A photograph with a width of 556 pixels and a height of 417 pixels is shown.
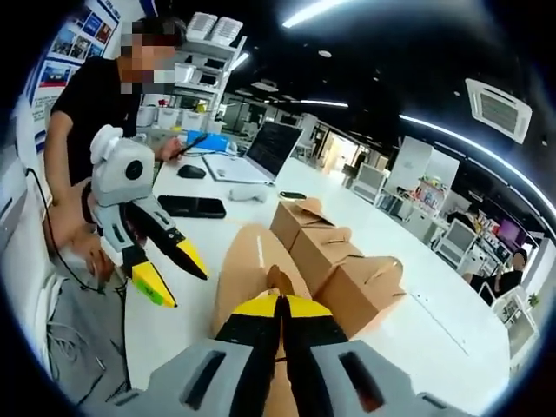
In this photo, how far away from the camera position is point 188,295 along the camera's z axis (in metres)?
0.207

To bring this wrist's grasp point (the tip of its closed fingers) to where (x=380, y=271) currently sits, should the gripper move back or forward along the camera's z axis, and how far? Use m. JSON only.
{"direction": "forward", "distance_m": 0.099}

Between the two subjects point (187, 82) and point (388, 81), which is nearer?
point (187, 82)

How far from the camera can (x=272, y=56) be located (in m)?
2.941

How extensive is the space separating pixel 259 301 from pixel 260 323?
0.073 feet

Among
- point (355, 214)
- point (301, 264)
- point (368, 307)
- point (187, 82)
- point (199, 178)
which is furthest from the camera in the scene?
point (187, 82)

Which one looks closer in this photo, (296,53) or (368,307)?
(368,307)

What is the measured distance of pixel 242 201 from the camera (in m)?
0.531

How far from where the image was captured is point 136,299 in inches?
6.31

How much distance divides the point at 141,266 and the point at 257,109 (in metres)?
6.149

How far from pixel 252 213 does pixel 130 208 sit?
338 millimetres

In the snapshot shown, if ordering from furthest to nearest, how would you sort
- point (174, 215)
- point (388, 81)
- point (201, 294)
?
1. point (388, 81)
2. point (174, 215)
3. point (201, 294)

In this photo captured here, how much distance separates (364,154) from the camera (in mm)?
5298

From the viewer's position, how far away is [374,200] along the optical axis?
253.8cm

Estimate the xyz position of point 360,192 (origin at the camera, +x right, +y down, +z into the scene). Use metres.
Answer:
(1.228, -0.274, 2.665)

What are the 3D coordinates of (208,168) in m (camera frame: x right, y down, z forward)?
(-0.297, -0.166, 0.686)

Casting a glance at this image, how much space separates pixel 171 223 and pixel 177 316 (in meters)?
0.118

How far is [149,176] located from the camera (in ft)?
0.546

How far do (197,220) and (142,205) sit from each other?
0.200 meters

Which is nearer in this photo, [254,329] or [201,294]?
[254,329]

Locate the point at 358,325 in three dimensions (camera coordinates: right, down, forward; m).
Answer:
(0.107, 0.160, 0.201)

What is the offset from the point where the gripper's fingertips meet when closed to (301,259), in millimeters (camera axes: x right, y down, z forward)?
(24, 30, 179)

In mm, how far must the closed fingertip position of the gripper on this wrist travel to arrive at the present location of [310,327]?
55

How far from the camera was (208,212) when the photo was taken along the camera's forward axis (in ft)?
1.290

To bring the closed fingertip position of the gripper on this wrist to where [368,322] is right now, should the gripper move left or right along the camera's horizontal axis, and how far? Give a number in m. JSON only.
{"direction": "right", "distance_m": 0.104}

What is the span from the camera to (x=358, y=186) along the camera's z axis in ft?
8.777

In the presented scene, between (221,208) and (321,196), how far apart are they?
54.0 cm
